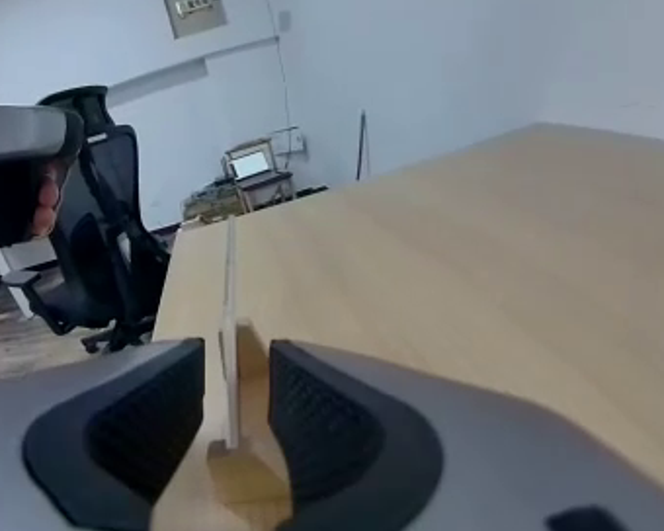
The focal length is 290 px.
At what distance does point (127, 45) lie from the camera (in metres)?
1.443

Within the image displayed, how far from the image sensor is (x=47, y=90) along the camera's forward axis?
4.315 feet

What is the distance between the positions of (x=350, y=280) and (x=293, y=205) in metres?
0.270

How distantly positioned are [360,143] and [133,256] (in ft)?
4.525

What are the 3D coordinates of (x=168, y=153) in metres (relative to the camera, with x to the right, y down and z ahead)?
(-1.302, -0.905, 2.027)

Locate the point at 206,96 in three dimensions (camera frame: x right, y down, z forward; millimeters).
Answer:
(-935, -1332, 1922)

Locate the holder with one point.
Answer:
[252,473]

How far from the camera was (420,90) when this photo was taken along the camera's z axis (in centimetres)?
109.5

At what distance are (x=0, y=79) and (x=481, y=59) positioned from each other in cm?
321.0

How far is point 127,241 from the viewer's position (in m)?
0.812

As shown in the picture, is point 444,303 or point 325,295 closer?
point 444,303

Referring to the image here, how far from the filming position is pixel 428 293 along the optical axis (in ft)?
0.969

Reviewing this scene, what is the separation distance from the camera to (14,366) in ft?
3.431

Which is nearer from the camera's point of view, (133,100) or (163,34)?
(163,34)

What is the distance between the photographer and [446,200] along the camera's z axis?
46.3 cm

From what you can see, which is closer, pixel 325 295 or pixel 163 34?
pixel 325 295

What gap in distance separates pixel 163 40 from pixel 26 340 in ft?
7.869

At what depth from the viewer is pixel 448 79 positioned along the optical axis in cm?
94.8

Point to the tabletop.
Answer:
[575,235]
